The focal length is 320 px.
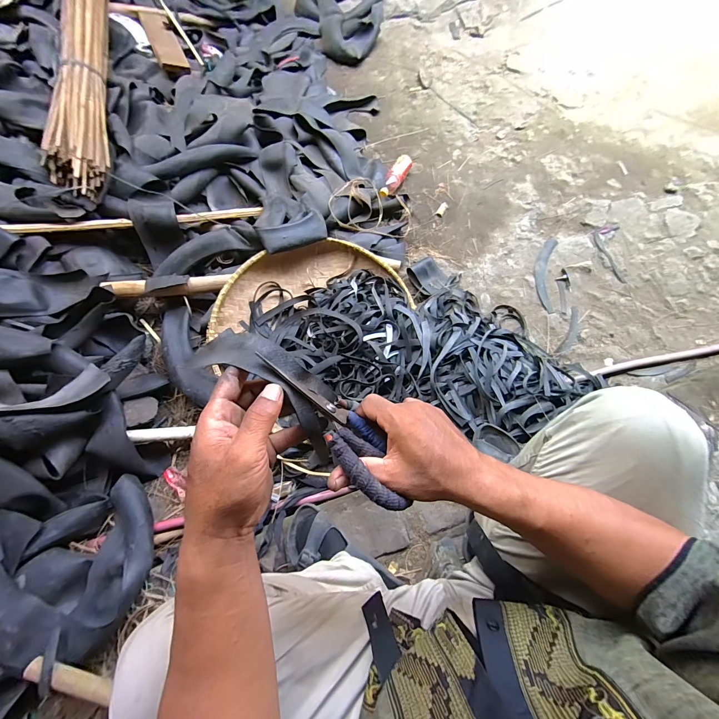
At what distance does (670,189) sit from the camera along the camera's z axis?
1011mm

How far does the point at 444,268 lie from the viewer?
100.6cm

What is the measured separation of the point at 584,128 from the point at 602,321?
2.466 feet

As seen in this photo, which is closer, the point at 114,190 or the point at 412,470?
the point at 412,470

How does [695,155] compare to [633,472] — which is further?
[695,155]

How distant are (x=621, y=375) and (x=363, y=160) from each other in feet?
3.41

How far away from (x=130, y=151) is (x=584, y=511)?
1235 millimetres

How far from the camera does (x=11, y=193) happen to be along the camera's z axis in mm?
778

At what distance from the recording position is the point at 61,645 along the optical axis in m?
0.56

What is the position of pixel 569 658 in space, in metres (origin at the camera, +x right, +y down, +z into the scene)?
(0.187, 0.266, 0.284)

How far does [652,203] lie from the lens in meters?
1.00

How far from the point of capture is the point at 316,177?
1041 millimetres

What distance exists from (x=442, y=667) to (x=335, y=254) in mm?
880

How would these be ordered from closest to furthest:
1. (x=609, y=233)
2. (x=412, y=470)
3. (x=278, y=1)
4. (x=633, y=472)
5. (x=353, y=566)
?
(x=412, y=470), (x=633, y=472), (x=353, y=566), (x=609, y=233), (x=278, y=1)

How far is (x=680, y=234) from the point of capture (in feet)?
3.20

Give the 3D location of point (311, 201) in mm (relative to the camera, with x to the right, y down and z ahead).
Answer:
(-144, -479, 968)

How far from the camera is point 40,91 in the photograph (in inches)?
35.77

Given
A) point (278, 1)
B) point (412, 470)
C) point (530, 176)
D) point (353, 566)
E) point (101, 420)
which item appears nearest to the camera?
point (412, 470)

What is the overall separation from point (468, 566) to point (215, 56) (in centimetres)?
169.3

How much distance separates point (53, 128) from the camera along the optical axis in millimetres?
774

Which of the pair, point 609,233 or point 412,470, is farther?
point 609,233

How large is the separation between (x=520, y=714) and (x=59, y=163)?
125.6 centimetres

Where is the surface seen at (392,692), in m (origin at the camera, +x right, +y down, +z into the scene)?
(0.030, 0.303, 0.291)
